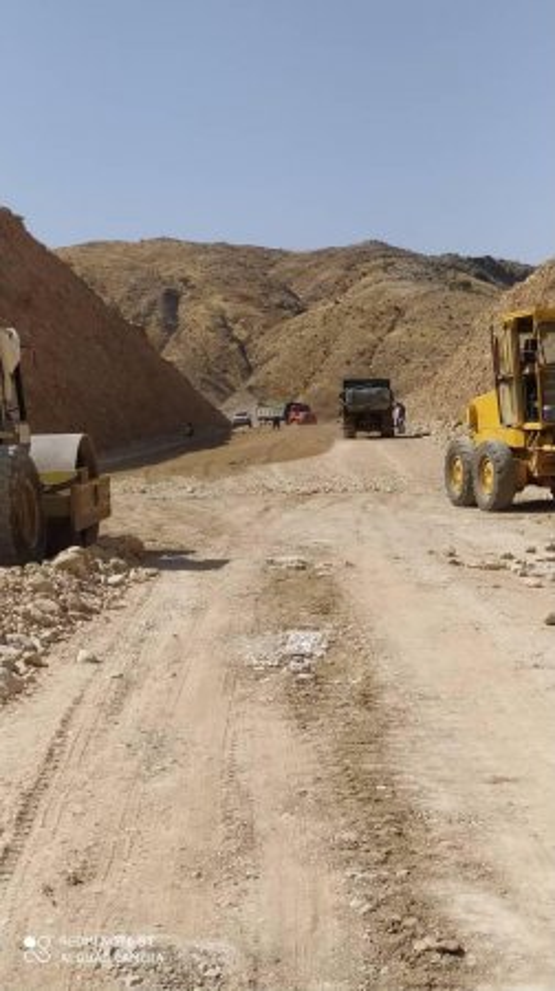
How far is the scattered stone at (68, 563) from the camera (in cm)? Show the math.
Opposite edges: (50, 563), (91, 562)
Real size: about 35.9 cm
Size in pixels = sqrt((91 - 50)^2 + (563 - 562)^2) = 41 px
Focal length: about 1210 px
Distance from the camera = focal length * real size / size in pixels = 1210 * 35.9 / 41 = 1059.5 cm
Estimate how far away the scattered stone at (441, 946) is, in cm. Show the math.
Opposite edges: (412, 945), (463, 948)
Real size: about 15.9 cm
Size in pixels = sqrt((463 - 412)^2 + (948 - 945)^2) = 51 px
Distance from the camera = focal length * real size / size in pixels = 1210 * 15.9 / 51 = 377.2 cm
